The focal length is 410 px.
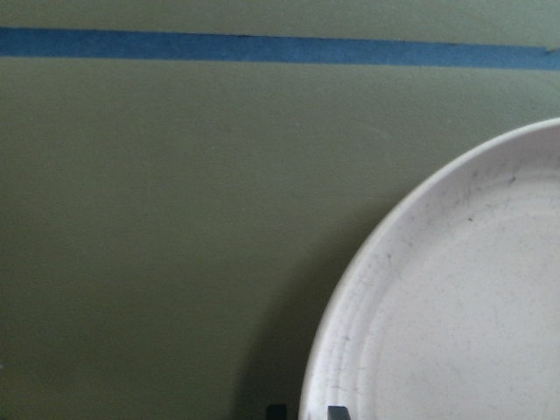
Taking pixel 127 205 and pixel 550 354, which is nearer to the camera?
pixel 127 205

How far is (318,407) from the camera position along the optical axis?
0.504 feet

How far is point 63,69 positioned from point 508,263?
19.3 cm

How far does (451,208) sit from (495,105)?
5.1 cm

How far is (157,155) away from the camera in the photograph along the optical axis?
15.2 cm

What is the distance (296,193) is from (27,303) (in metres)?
0.108

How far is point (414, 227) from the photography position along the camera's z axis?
0.161 meters

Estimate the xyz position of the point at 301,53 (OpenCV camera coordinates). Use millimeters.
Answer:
(8, -62, 159)

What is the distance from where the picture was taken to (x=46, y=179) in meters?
0.146

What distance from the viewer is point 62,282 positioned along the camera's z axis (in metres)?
0.150

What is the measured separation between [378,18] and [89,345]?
0.169 metres

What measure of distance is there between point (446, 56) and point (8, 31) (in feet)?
0.545

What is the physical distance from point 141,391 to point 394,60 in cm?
16.5

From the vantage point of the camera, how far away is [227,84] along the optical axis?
155 mm

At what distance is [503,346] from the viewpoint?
17.6cm

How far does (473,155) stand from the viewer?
6.17 inches

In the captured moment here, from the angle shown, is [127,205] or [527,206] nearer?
[127,205]

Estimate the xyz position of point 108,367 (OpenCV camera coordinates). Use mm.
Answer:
(-66, 59, 155)

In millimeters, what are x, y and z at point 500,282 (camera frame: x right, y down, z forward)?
(94, 30, 175)

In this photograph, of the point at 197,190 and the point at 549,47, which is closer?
the point at 197,190

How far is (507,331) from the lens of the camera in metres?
0.176
